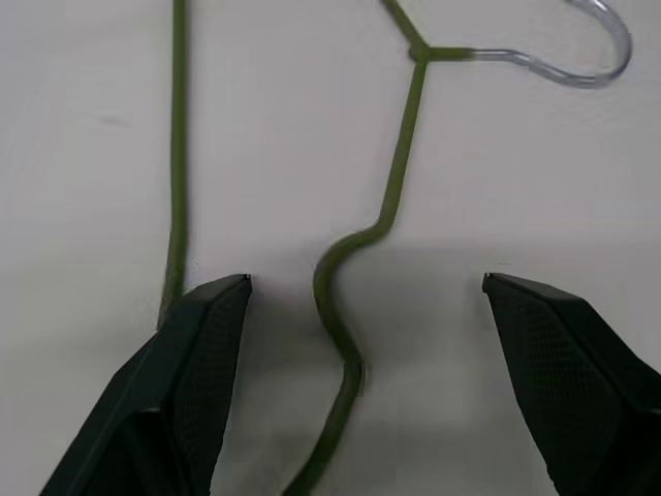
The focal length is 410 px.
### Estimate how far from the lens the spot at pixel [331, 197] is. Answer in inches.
4.6 in

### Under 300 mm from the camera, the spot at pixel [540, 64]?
yes

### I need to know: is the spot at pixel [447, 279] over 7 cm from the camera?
yes

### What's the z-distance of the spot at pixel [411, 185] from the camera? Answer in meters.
0.123 m

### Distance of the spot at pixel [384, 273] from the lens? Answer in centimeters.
11.1 cm

